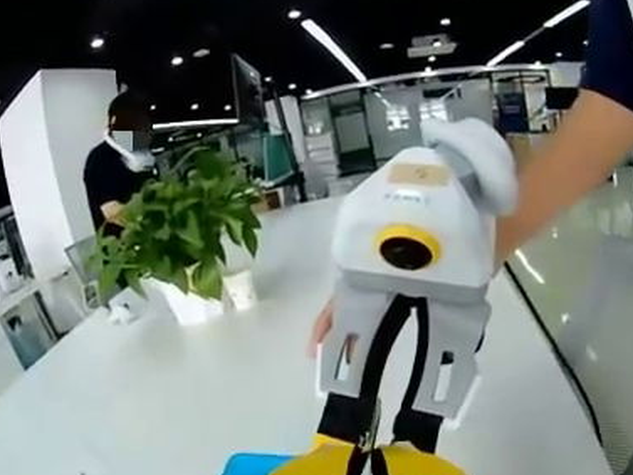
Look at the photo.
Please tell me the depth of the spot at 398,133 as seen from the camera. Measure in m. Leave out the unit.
5.406

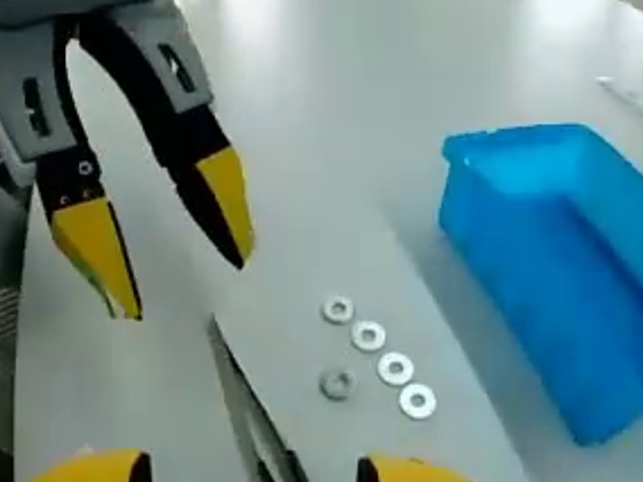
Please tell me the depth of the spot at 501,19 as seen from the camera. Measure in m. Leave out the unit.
0.591

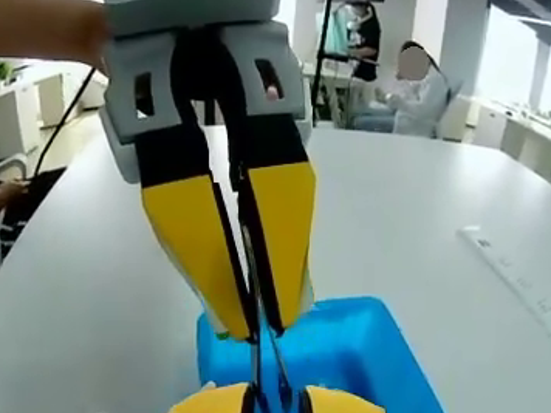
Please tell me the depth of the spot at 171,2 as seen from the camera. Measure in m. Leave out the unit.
0.110

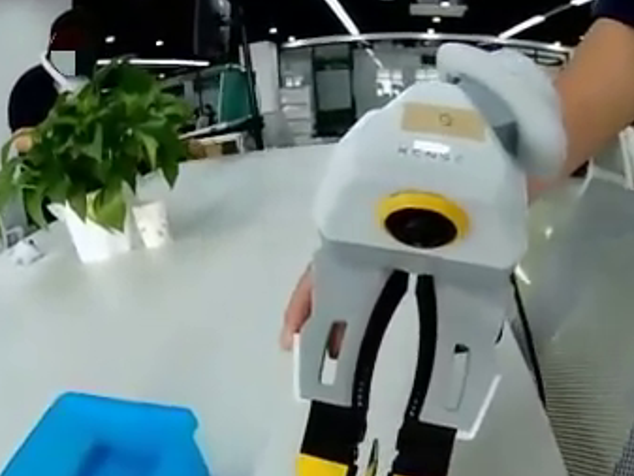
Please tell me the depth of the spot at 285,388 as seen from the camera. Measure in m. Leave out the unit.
0.294

